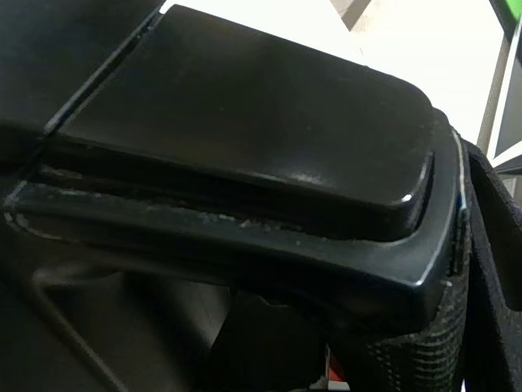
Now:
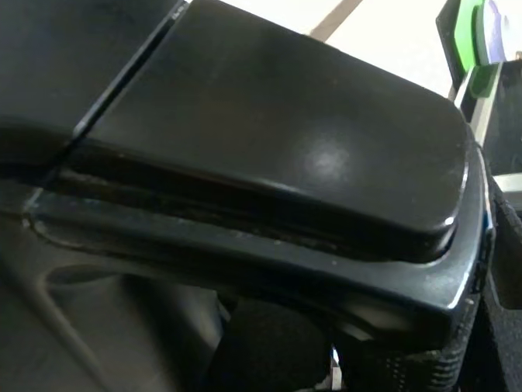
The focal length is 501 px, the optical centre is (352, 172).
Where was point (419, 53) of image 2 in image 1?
[462, 7]
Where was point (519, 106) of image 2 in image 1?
out of view
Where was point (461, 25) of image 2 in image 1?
out of view
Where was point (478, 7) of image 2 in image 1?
out of view
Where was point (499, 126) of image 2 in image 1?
out of view
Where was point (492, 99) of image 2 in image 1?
out of view
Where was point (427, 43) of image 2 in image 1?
out of view
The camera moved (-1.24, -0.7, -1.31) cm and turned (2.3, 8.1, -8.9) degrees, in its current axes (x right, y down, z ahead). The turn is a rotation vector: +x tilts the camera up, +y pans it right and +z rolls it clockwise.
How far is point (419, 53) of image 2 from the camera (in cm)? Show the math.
Same point in image 1: (462, 7)
Lens distortion: small
With the camera's turn undone = (462, 7) rotated by (-2.3, -8.1, 8.9) degrees = (411, 45)
Parallax in x = 411 - 419 = -8 px, too small to triangulate
Depth ~ 80.1 cm
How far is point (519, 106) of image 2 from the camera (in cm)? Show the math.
Same point in image 1: out of view, so can't triangulate
Depth ~ 75.3 cm
